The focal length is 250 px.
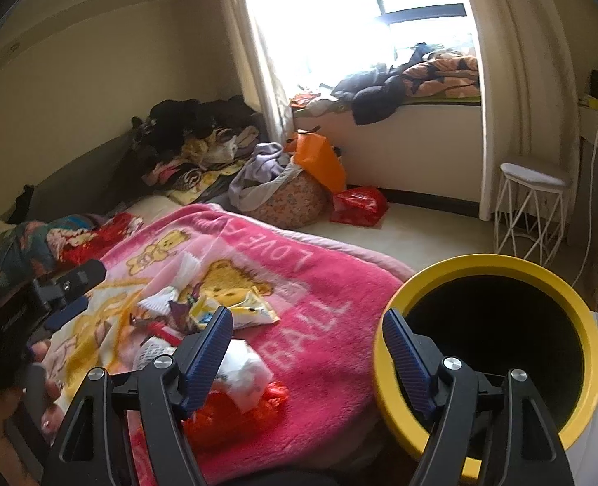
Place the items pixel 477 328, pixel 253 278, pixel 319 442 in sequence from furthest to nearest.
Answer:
pixel 253 278 → pixel 477 328 → pixel 319 442

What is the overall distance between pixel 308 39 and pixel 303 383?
2733mm

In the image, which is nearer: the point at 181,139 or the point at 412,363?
the point at 412,363

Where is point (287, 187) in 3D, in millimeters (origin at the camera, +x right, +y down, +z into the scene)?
(-70, -326, 1466)

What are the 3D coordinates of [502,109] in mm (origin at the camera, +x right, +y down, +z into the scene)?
(843, -569, 688)

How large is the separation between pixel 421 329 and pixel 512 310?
0.462ft

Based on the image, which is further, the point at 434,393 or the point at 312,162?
the point at 312,162

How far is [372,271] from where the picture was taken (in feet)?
1.13

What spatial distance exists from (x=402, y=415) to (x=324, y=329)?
0.15 meters

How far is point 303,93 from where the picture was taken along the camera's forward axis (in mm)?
1795

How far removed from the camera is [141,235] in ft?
2.49

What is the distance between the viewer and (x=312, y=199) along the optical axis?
61.65 inches

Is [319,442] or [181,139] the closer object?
[319,442]

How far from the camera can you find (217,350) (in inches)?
3.73

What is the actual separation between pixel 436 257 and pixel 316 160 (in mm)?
877

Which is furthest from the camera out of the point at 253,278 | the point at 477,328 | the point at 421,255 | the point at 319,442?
the point at 421,255

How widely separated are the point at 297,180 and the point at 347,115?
0.56 m

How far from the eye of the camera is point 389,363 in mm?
191

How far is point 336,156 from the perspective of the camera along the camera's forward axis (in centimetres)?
153.6

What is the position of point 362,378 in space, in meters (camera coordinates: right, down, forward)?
(0.065, 0.141, 0.231)

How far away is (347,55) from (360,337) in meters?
2.37

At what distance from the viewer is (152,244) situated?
0.69 m

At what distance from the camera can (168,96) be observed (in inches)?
76.33
